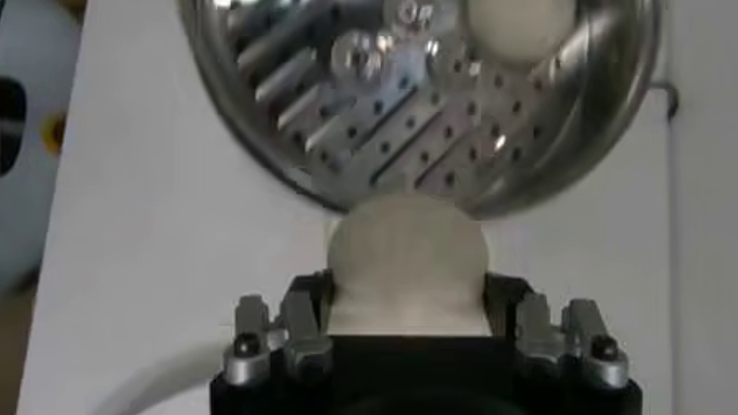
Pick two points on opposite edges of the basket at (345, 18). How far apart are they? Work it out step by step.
True size ~ 28.2 cm
Opposite edges: (186, 35), (658, 35)
Size in pixels = 658 - 186 = 472 px
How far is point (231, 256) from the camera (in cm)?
46.8
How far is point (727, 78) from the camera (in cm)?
52.6
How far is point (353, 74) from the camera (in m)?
0.36
